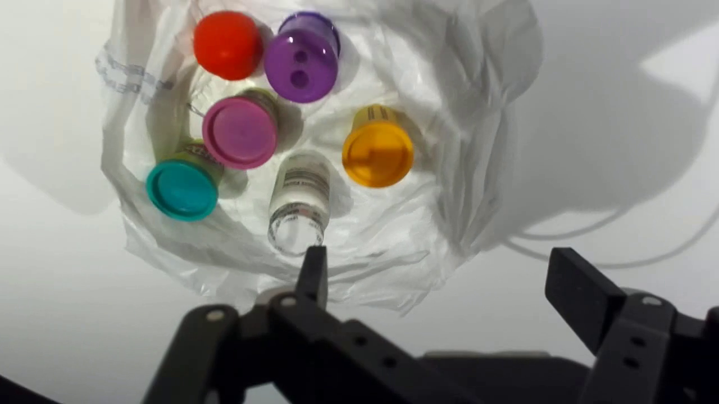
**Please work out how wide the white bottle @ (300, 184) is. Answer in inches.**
Roughly 1.7 inches.

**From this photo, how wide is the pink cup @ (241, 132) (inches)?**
Roughly 2.0 inches.

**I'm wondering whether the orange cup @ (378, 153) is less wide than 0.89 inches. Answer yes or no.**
No

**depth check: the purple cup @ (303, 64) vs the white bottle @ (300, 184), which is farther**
It would be the white bottle.

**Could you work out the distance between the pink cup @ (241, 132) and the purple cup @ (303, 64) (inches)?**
Estimated: 2.6 inches.

